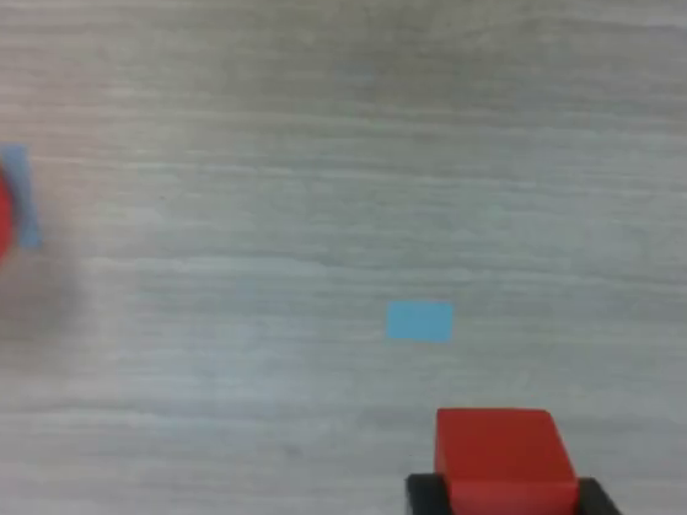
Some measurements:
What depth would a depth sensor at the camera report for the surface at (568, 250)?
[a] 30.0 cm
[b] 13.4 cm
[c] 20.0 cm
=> [a] 30.0 cm
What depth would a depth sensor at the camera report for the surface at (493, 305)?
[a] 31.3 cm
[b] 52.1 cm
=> [a] 31.3 cm
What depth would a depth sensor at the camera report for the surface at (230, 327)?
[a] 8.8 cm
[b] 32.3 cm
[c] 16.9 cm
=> [b] 32.3 cm
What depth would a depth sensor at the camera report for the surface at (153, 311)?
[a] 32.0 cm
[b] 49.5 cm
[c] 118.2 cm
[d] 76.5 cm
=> [a] 32.0 cm
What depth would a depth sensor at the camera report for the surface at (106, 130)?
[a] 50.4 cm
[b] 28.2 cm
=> [b] 28.2 cm
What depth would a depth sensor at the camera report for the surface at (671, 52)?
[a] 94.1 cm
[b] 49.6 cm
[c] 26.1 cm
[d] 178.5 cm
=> [c] 26.1 cm
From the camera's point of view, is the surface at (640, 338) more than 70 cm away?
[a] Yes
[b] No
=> [b] No
